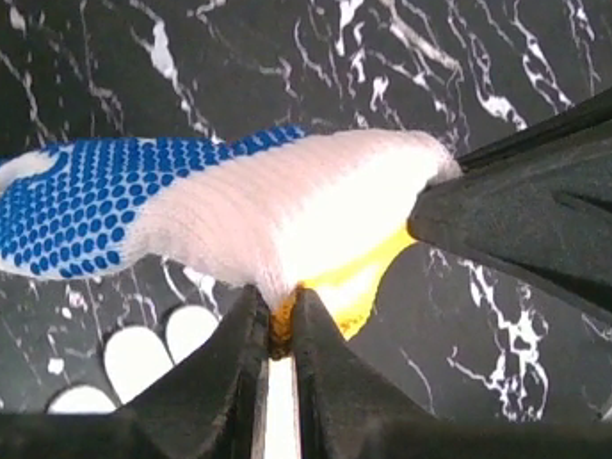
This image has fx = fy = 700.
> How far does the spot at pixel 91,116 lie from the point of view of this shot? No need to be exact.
The distance from the camera to the spot at pixel 91,116 is 32 centimetres.
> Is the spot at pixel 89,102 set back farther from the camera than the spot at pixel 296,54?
No.
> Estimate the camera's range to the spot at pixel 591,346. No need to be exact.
Relative to the camera, the spot at pixel 591,346 sits at a depth of 51 centimetres.
